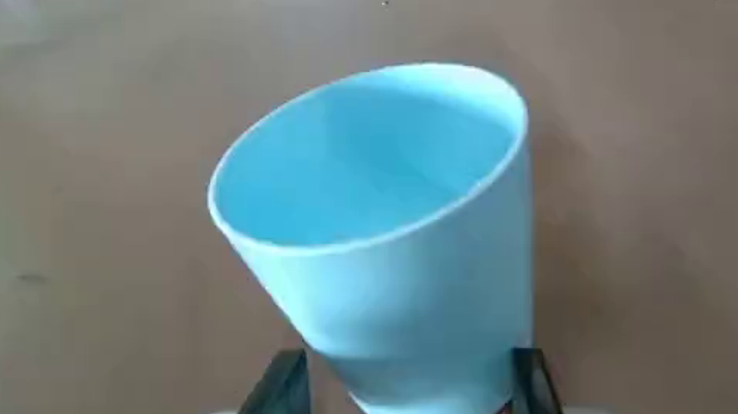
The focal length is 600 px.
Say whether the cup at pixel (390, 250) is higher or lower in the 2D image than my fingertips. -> higher
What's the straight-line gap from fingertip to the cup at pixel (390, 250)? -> 59 mm
